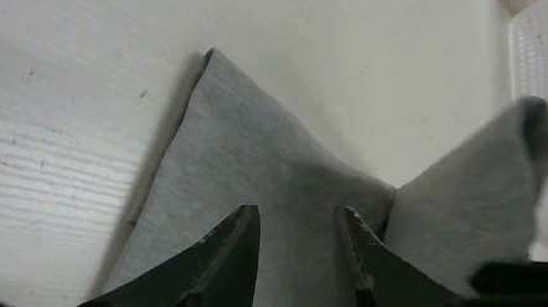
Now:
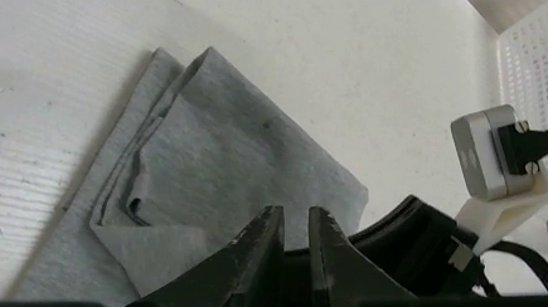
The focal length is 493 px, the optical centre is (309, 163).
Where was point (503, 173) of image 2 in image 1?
moved
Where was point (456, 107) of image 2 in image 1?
[467, 92]
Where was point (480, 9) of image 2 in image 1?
out of view
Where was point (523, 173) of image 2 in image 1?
moved
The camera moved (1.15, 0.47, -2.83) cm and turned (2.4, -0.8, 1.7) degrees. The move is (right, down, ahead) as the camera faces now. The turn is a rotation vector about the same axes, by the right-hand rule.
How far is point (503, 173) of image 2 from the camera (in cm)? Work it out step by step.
In image 1: it moved, so can't triangulate
Depth by eye ≈ 21.6 cm
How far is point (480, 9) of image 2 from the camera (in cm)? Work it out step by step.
In image 1: out of view, so can't triangulate
Depth by eye ≈ 75.4 cm
